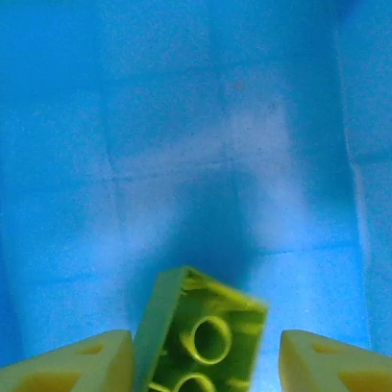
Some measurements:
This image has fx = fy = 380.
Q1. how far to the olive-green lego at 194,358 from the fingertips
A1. 1.0 cm

